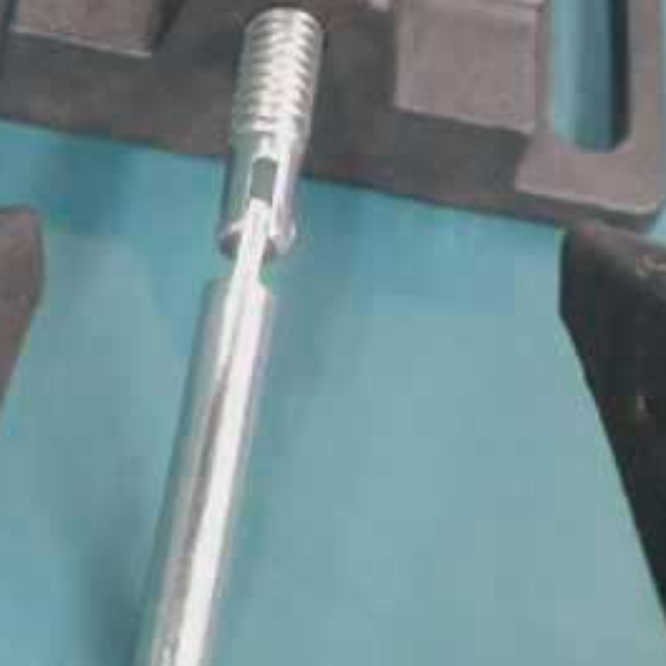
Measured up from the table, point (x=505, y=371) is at 0.0 centimeters.
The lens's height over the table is 25.0 centimeters.
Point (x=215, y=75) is 2.6 centimeters above the table.
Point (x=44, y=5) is 2.7 centimeters above the table.
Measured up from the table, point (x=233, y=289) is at 4.1 centimeters.
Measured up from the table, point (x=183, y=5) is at 4.1 centimeters.
